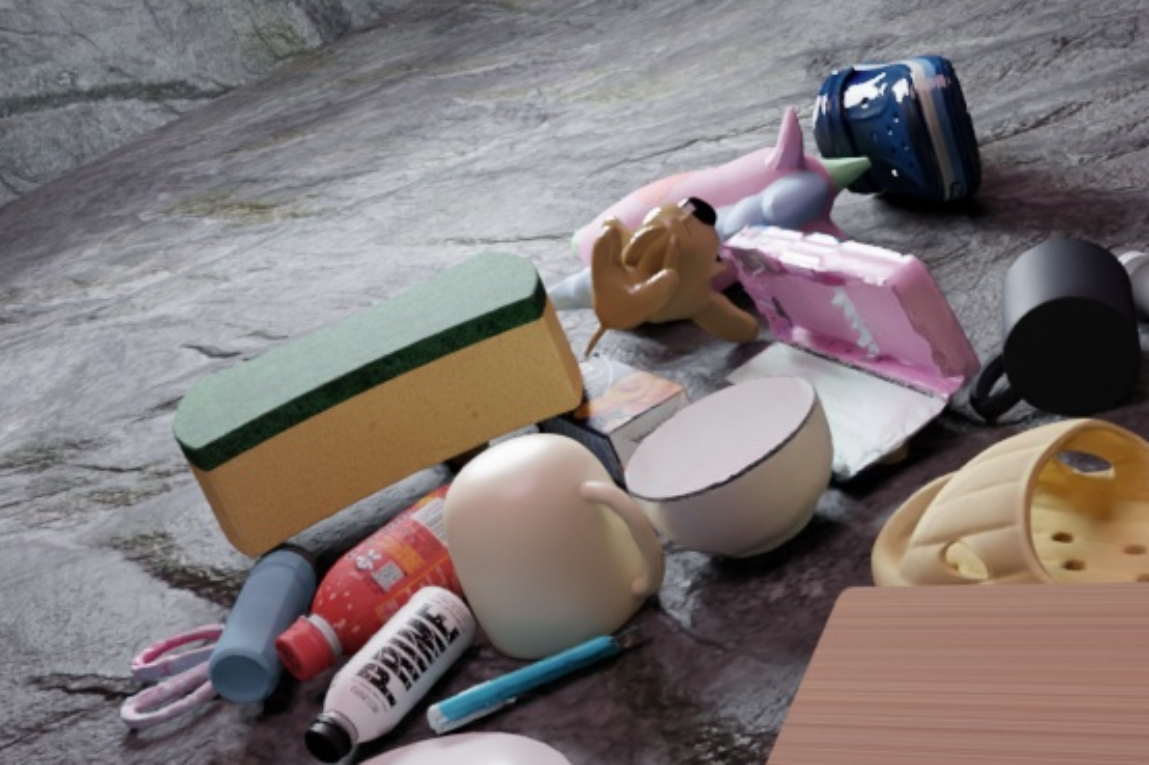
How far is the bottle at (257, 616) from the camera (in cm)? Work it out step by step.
Edges: (293, 546), (232, 702)
Real size parallel to the image plane ≈ 9.8 cm
Apparent size = √((293 − 232)² + (702 − 546)²) = 168 px
Focal length ≈ 1900 px
Depth = focal length × real size ÷ apparent size = 1900 × 9.8 ÷ 168 = 110.8 cm
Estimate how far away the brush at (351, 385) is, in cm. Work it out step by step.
Edges: (198, 484), (556, 318)
Real size parallel to the image plane ≈ 25.3 cm
Apparent size = √((556 − 198)² + (484 − 318)²) = 395 px
Depth = focal length × real size ÷ apparent size = 1900 × 25.3 ÷ 395 = 121.7 cm
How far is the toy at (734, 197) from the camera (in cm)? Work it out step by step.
Edges: (561, 310), (856, 156)
Real size parallel to the image plane ≈ 23.6 cm
Apparent size = √((856 − 561)² + (310 − 156)²) = 333 px
Depth = focal length × real size ÷ apparent size = 1900 × 23.6 ÷ 333 = 134.7 cm
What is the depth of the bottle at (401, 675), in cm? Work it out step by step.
Edges: (311, 753), (464, 601)
Real size parallel to the image plane ≈ 11.4 cm
Apparent size = √((464 − 311)² + (753 − 601)²) = 216 px
Depth = focal length × real size ÷ apparent size = 1900 × 11.4 ÷ 216 = 100.3 cm
